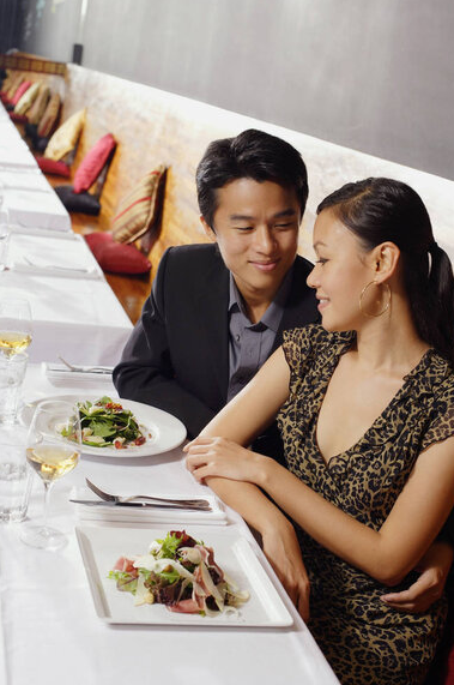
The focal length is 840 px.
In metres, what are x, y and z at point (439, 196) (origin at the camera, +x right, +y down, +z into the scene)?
(0.61, -0.42, 2.40)

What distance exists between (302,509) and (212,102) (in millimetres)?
3691

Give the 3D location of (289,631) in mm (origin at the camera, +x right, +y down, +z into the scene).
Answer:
(88, 410, 1189)

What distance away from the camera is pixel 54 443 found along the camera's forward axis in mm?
1262

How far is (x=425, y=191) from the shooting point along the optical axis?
2466 millimetres

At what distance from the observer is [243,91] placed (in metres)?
4.35

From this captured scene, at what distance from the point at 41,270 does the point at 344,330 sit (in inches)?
57.2

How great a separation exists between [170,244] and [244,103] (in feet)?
3.39

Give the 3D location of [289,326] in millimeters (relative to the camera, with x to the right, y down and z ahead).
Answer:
(161, -40, 2162)

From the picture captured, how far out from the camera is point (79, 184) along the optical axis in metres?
7.02

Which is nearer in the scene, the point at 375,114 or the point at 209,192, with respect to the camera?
the point at 209,192

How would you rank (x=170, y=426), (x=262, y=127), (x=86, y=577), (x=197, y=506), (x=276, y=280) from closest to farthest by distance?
(x=86, y=577)
(x=197, y=506)
(x=170, y=426)
(x=276, y=280)
(x=262, y=127)

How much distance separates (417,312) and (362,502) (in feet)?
1.32

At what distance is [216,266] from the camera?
231cm

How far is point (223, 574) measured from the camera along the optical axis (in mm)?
1258

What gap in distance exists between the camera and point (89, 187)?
23.0 ft

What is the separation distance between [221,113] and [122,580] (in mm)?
3598

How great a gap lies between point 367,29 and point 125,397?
5.88 feet

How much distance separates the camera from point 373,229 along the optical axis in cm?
169

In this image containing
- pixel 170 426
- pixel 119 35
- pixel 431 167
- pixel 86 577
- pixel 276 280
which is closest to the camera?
pixel 86 577

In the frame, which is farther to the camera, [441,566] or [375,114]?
[375,114]

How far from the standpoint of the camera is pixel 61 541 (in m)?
1.29
